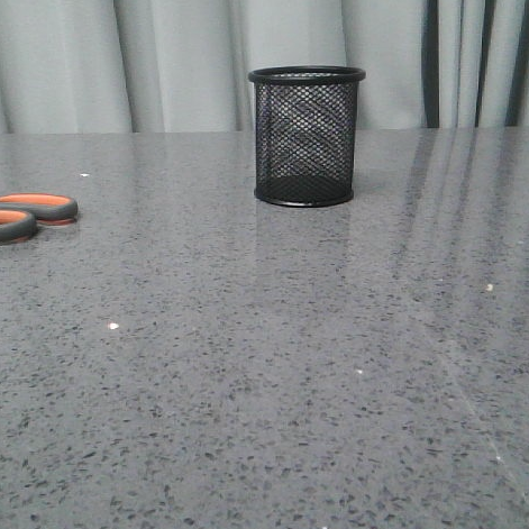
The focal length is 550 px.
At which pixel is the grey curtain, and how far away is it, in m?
(25, 64), 0.715 m
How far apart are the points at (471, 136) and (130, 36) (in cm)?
46.0
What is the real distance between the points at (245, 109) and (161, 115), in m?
0.114
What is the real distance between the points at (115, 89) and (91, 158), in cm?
9.3
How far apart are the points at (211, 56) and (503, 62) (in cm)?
37.0
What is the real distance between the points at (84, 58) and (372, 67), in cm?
36.4
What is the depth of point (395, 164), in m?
0.754
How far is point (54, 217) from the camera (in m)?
0.389
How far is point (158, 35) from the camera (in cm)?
67.2
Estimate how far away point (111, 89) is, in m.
0.683
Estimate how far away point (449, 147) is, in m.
0.727
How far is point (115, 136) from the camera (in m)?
0.705
